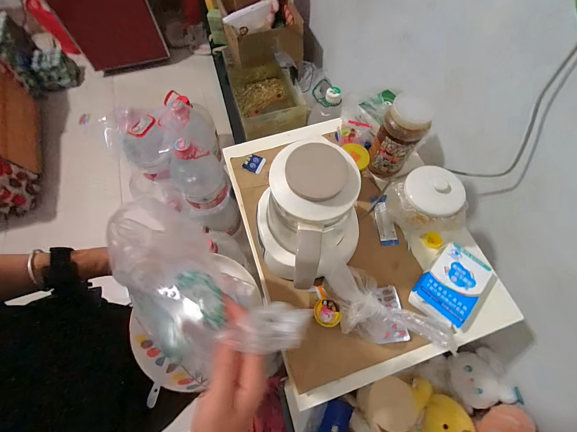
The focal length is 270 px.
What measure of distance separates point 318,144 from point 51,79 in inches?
96.46

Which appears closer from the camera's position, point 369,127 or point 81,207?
point 369,127

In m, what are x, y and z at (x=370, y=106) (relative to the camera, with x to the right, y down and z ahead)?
(0.164, -0.219, 0.533)

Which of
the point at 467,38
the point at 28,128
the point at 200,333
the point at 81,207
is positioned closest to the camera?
the point at 200,333

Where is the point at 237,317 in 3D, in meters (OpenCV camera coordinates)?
(-0.045, 0.091, 0.237)

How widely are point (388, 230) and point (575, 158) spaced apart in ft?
1.181

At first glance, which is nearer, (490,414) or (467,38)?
(490,414)

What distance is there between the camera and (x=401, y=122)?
44.6cm

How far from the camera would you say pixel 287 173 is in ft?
0.990

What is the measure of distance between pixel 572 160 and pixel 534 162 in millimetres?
53

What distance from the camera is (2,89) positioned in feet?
4.757

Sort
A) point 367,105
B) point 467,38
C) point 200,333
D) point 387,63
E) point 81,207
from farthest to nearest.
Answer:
point 81,207 > point 387,63 > point 467,38 > point 367,105 > point 200,333

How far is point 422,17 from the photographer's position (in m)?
0.854

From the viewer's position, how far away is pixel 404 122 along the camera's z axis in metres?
0.444

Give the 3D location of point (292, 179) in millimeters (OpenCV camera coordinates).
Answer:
(4, -42, 304)

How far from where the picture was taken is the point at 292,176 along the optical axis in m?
0.304

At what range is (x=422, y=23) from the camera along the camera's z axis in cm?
87.2

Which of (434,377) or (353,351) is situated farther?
(434,377)

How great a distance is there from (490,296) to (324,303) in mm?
303

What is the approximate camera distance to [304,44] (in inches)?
45.93

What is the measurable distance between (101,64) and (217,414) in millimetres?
2782

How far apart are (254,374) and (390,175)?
46.4 cm

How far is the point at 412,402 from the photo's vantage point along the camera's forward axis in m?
0.572
